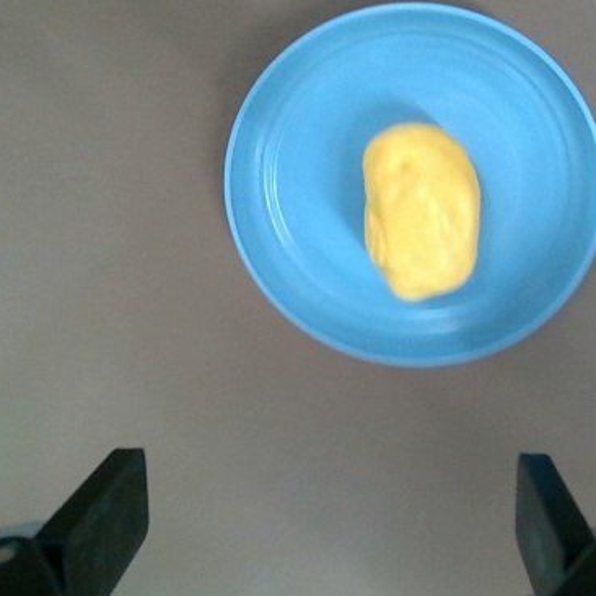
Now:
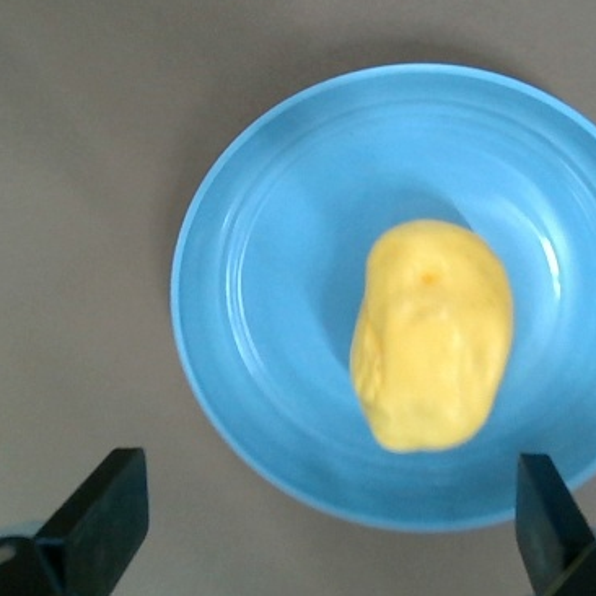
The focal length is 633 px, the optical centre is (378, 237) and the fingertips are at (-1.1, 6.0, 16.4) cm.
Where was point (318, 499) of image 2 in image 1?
[362, 349]
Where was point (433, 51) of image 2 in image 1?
out of view
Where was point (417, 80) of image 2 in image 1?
[384, 18]
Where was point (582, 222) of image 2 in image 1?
[526, 106]
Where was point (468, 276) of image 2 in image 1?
[433, 158]
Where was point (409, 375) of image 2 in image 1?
[404, 238]
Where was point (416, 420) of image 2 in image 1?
[417, 272]
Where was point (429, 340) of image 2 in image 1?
[413, 210]
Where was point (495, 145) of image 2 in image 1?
[449, 59]
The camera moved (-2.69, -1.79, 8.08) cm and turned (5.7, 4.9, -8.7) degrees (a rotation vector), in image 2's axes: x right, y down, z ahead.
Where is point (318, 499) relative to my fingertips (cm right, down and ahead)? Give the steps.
Same point in image 1: (362, 349)
Lens distortion: small
Corrected for the turn = (362, 349) rotated by (-5.7, -4.9, 8.7) degrees = (285, 408)
Disparity in y = 408 - 499 = -91 px
Pixels from centre = 408 - 237 = 171 px
Depth = (focal length × move down - pixels from centre × move ahead) / disparity = (633 × (-1.79) - 171 × 8.08) / (-91) = (-1133.07 - 1381.68) / (-91) = -2514.75 / (-91) = 27.6 cm
Right of the camera = (x - centre x) × depth / focal length = (318 - 378) × 27.6 / 633 = -2.6 cm
Down from the camera = (y - centre y) × depth / focal length = (499 - 237) × 27.6 / 633 = 11.4 cm
From the fingertips = (right, down, depth) - fingertips = (-2.6, 11.4, 27.6) - (-1.1, 6.0, 16.4) = (-1.5, 5.4, 11.2) cm
Would the fingertips close on that exact spot? no
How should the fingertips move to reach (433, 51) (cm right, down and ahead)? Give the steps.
Same point in image 1: out of view, so can't triangulate
Depth by eye ≈ 24.3 cm
Right of the camera = (x - centre x) × depth / focal length = (433 - 378) × 24.3 / 633 = 2.1 cm
Down from the camera = (y - centre y) × depth / focal length = (51 - 237) × 24.3 / 633 = -7.1 cm
From the fingertips = (right, down, depth) - fingertips = (2.1, -7.1, 24.3) - (-1.1, 6.0, 16.4) = (3.2, -13.1, 7.9) cm
Would the fingertips close on that exact spot? no
